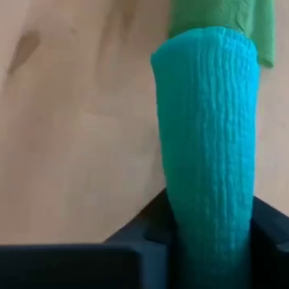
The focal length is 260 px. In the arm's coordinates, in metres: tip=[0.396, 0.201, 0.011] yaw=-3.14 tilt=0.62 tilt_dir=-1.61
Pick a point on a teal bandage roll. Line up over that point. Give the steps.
Teal bandage roll: at (208, 136)
Spot straight below the gripper: (204, 189)
Gap right in the picture: about -0.004 m
Gap up in the picture: about 0.009 m
Picture right, in the arm's axes = (cos(yaw), sin(yaw)) = (cos(-3.14), sin(-3.14)) = (-1.000, -0.002)
Picture up, in the arm's axes = (-sin(yaw), cos(yaw)) = (0.002, -1.000)
Move = gap right * picture right + gap up * picture up = -0.004 * (-1.000, -0.002) + 0.009 * (0.002, -1.000) = (0.004, -0.009) m
Target = tip + move = (0.396, 0.201) + (0.004, -0.009) = (0.400, 0.192) m
Distance to move = sqrt(0.004^2 + (-0.009)^2) = 0.010 m
Lined up to begin with (within 0.02 m)? 0.010 < 0.02, so yes
